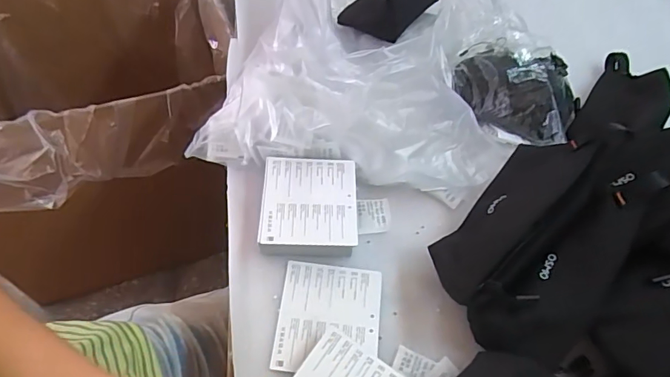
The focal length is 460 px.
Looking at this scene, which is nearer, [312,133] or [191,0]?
[312,133]

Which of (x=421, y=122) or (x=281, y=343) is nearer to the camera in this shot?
(x=281, y=343)

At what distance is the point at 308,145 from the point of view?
0.476 meters

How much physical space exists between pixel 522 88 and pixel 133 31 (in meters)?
0.978

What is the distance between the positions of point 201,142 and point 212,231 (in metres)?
0.815

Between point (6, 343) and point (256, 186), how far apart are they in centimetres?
27.9

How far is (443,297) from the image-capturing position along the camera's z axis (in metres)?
0.432

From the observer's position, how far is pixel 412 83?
445mm

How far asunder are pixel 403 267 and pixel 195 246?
36.80 inches

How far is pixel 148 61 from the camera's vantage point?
115.7 cm

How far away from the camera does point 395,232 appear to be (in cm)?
47.2

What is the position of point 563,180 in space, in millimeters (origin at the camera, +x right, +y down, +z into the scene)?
(197, -7, 400)

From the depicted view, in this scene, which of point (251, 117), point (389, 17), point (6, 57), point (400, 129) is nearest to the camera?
point (400, 129)

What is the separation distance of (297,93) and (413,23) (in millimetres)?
224

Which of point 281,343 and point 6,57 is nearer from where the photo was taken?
point 281,343

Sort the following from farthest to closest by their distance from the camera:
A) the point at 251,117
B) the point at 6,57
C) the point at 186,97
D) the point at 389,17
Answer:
the point at 6,57, the point at 186,97, the point at 389,17, the point at 251,117

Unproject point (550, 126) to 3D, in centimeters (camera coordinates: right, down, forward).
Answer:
(22.6, -6.4, 48.3)

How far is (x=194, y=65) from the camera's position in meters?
1.147

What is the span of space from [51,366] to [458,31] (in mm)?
525

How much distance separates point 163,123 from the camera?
2.652 feet

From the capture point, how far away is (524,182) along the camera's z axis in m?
0.431

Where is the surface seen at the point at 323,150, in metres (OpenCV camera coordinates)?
(-0.012, -0.040, 0.483)

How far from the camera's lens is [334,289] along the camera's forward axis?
0.428m
